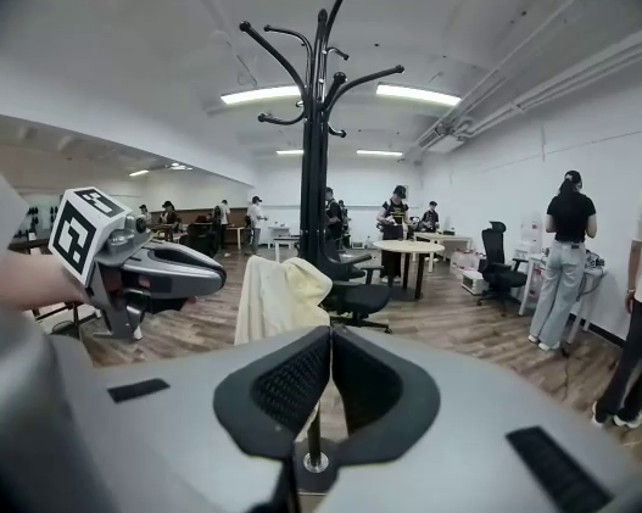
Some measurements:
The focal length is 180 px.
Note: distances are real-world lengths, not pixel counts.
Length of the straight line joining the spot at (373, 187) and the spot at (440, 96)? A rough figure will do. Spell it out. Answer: Three hundred sixty-three centimetres
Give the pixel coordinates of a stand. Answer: (317, 148)
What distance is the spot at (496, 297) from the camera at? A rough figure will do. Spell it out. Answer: Two hundred two centimetres
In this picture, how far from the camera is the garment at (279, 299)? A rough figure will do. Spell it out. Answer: Thirty-four centimetres
